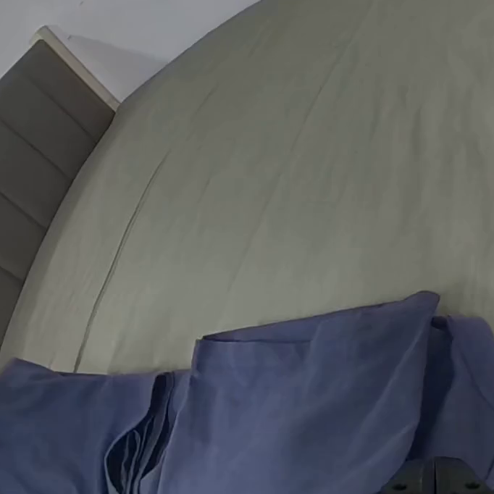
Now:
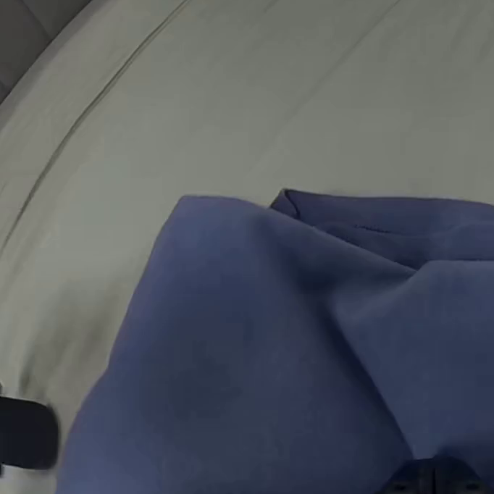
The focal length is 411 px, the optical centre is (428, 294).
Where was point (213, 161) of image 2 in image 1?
[195, 317]
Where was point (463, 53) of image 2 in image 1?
[329, 192]
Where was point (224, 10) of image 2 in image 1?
[176, 192]
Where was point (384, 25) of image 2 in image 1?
[280, 184]
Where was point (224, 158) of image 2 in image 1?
[201, 313]
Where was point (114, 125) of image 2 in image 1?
[124, 301]
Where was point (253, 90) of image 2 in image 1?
[208, 259]
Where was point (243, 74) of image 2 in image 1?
[200, 247]
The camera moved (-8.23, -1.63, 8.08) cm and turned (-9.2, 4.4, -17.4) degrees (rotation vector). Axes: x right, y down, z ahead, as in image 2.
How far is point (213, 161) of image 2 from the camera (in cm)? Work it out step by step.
Same point in image 1: (195, 317)
Lens distortion: too large to triangulate
Depth ≈ 19.3 cm
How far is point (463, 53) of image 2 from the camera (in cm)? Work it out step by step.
Same point in image 1: (329, 192)
Lens distortion: too large to triangulate
Depth ≈ 19.7 cm
